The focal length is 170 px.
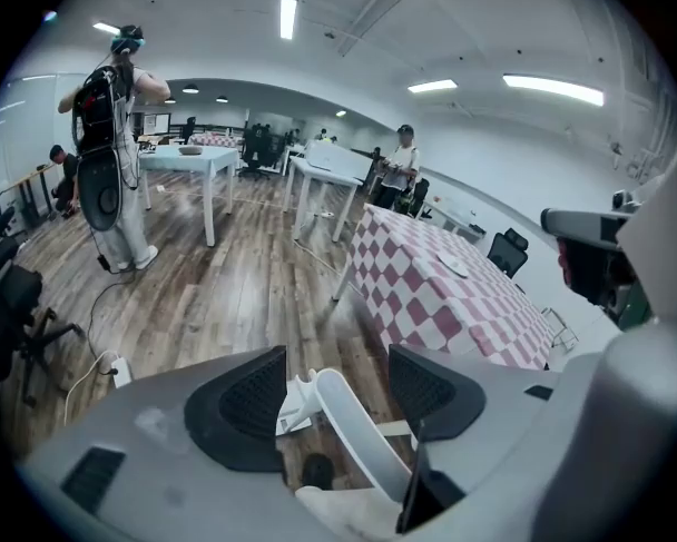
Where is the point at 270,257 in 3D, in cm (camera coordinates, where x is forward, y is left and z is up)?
(142.2, 60.1, 11.6)

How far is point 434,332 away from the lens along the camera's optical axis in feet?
1.408

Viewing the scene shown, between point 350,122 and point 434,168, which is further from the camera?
point 350,122

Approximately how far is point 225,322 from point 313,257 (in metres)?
0.960

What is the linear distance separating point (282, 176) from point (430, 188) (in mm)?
3681

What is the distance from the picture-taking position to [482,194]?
2.470 m

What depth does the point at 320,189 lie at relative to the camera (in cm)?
363.6

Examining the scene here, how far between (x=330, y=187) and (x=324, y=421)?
4.512 m

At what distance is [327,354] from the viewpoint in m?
0.947

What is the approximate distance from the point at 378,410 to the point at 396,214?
112.0cm

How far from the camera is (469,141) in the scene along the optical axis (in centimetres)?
246.8

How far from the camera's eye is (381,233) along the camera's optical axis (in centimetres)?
72.2

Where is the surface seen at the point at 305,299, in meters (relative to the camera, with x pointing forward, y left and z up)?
(1.207, 0.238, -0.211)

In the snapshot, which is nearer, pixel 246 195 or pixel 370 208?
pixel 370 208

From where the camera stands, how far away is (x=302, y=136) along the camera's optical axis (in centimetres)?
415.1

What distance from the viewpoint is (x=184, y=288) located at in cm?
90.2

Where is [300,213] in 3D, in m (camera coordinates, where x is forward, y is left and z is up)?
(1.575, 0.376, 0.566)

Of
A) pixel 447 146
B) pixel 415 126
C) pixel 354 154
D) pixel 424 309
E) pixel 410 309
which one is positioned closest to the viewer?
pixel 424 309

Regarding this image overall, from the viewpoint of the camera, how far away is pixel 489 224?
240.8cm

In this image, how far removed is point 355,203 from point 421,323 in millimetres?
3639

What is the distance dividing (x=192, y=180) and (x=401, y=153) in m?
3.371

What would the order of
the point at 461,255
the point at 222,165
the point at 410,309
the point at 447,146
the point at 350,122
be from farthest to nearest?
the point at 350,122, the point at 447,146, the point at 222,165, the point at 461,255, the point at 410,309
